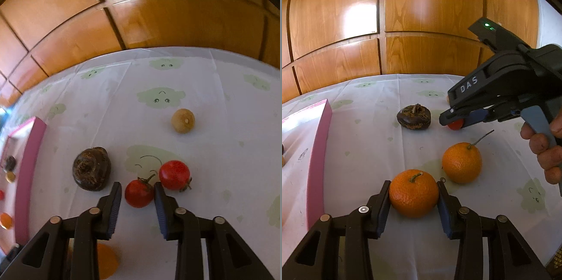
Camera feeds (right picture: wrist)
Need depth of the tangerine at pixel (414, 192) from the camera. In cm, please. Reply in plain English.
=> Approximately 8.4 centimetres.
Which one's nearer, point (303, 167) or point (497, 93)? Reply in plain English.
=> I'd say point (497, 93).
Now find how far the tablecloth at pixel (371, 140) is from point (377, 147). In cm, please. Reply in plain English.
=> Approximately 1.7 centimetres.
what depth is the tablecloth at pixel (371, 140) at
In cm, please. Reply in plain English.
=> 16.7 centimetres, roughly.
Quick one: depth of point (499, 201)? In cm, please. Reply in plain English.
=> 11.2 centimetres from the camera.
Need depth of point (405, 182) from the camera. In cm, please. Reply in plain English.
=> 9.0 centimetres.
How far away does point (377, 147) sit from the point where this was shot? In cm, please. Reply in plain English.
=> It's about 15.8 centimetres away.
